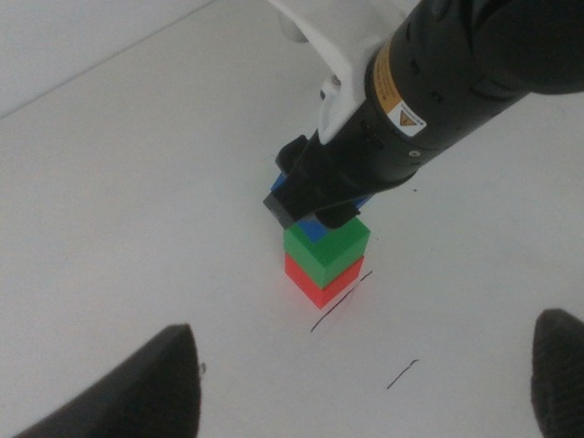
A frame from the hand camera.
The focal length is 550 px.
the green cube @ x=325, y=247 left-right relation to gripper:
left
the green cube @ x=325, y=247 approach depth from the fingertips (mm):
273
